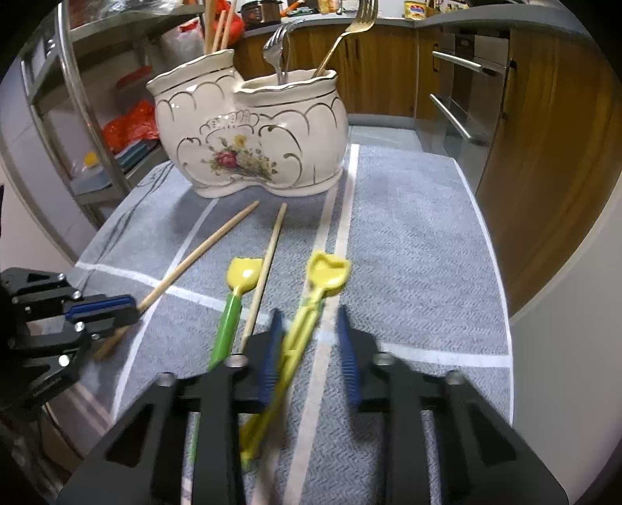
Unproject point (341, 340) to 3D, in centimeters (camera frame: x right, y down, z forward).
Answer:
(1.3, 3.7, 10.3)

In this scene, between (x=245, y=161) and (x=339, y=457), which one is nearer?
(x=339, y=457)

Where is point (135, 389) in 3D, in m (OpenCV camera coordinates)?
(-0.115, 0.086, 0.106)

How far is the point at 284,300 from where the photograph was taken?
0.140 metres

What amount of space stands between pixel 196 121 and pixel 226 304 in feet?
0.455

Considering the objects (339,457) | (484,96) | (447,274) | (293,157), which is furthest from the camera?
(484,96)

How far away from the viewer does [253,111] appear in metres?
0.141

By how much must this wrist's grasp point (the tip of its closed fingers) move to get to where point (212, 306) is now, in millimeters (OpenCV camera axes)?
(-65, -5, 13)

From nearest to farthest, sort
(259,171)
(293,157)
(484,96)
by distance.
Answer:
(293,157) → (259,171) → (484,96)

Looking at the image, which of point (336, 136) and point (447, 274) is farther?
point (336, 136)

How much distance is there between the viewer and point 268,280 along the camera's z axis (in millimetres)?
150

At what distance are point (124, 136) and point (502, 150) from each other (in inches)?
36.68

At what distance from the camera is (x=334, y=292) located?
0.139m

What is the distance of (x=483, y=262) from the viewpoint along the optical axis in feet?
0.449

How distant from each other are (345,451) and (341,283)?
0.305 feet

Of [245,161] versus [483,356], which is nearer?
[483,356]

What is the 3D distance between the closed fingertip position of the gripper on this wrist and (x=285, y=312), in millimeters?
18

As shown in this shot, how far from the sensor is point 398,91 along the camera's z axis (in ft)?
3.834

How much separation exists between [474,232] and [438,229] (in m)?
0.032

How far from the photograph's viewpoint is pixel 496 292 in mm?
122

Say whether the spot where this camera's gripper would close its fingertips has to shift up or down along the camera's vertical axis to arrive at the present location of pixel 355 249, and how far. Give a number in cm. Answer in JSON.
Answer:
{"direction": "up", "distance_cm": 4.1}

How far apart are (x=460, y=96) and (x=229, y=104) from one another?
80.4 cm

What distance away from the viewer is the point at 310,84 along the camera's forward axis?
126mm

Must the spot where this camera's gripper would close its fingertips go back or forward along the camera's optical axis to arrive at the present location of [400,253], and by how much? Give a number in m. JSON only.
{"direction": "forward", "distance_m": 0.022}

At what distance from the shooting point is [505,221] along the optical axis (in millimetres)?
390

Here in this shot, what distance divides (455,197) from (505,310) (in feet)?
0.362

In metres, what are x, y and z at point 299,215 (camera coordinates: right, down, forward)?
(-0.010, -0.033, 0.185)
